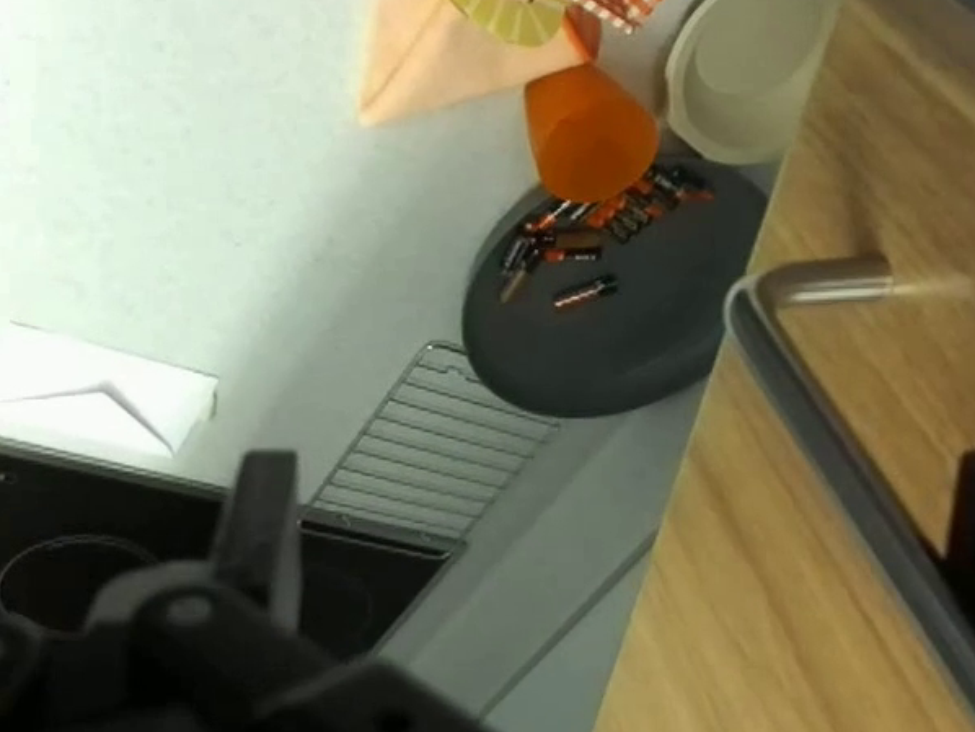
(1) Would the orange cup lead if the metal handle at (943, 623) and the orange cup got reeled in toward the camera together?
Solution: no
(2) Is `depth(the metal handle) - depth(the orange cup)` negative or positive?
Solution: negative
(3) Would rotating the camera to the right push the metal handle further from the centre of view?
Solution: no
